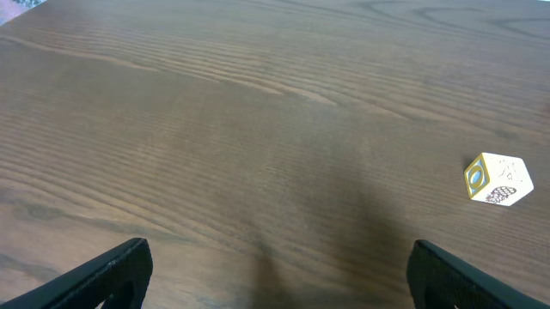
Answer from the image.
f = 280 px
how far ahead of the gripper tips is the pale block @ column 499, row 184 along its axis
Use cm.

10.8 centimetres.

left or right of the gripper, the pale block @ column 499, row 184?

Right.

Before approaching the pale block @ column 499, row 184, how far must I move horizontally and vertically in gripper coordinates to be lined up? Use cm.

Right: 16.9 centimetres / down: 4.0 centimetres.

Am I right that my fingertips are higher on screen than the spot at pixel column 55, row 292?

Yes.

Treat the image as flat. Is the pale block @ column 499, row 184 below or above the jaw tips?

Above.

